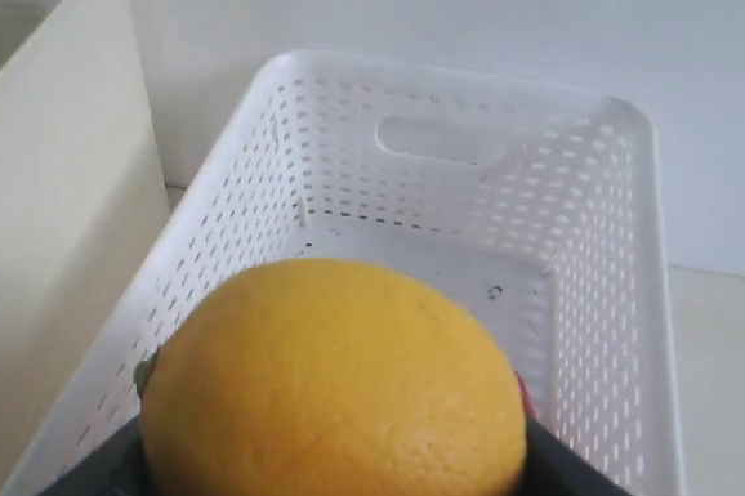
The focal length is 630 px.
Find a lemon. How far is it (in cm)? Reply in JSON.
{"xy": [333, 411], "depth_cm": 8.2}
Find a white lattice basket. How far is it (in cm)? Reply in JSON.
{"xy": [565, 193], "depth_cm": 26.5}
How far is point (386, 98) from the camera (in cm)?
25.7
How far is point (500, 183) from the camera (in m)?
0.272
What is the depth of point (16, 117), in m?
0.160
